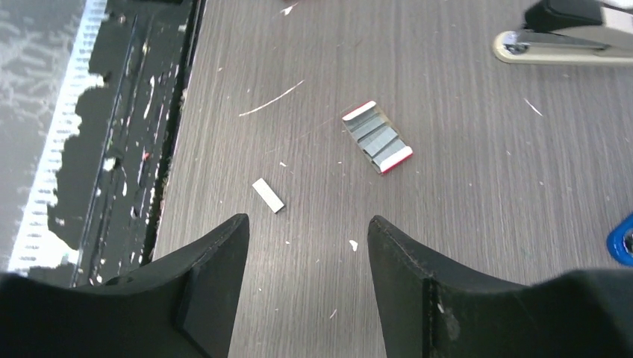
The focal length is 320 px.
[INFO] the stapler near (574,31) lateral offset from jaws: right 26 centimeters
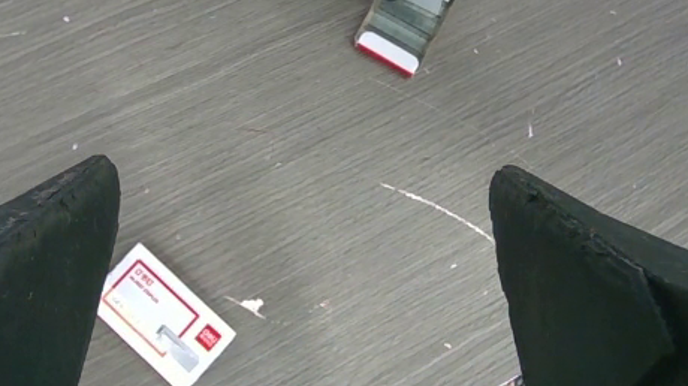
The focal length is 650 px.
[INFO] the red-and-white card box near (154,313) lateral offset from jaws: left 8 centimeters
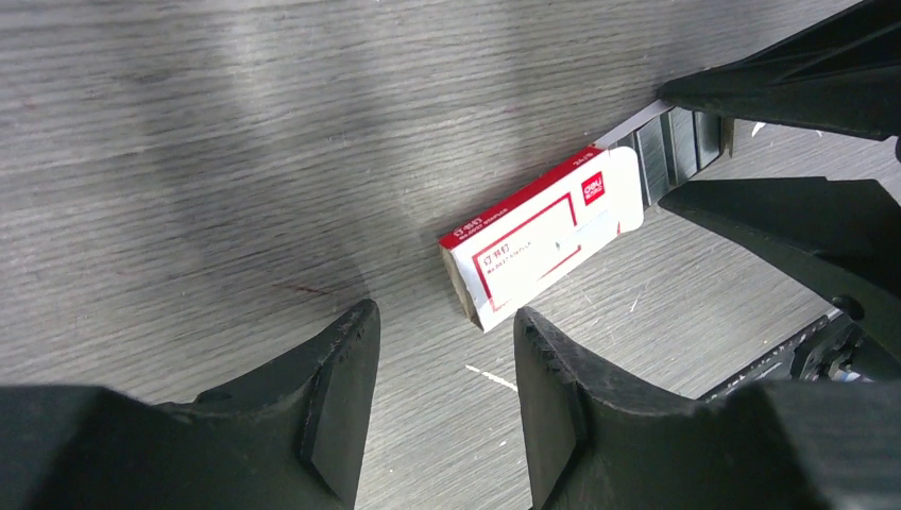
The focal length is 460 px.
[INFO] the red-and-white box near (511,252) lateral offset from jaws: right 2 centimeters
